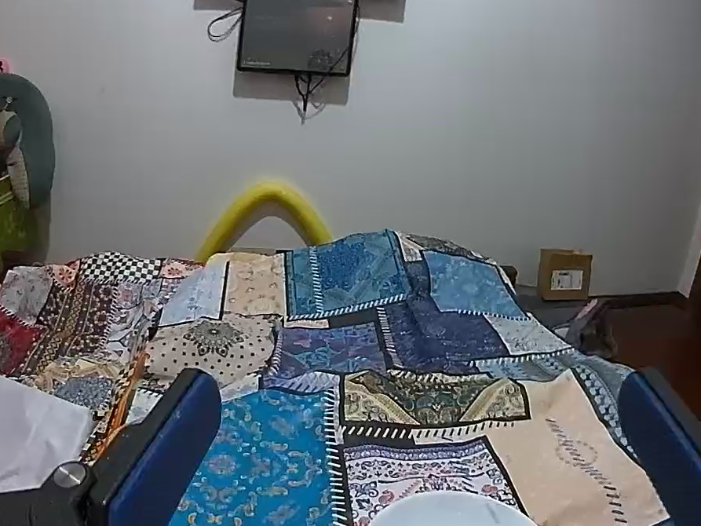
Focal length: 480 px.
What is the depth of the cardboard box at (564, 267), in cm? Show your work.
True span ≈ 20.4 cm
Edge pixels: (562, 302), (566, 249)
Span in pixels = √((566 − 562)² + (302 − 249)²) = 53 px
Distance from the camera = focal length × true span / span in pixels = 480 × 20.4 / 53 = 184.8 cm
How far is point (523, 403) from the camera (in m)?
0.593
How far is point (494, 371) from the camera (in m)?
0.742
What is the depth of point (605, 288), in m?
2.273
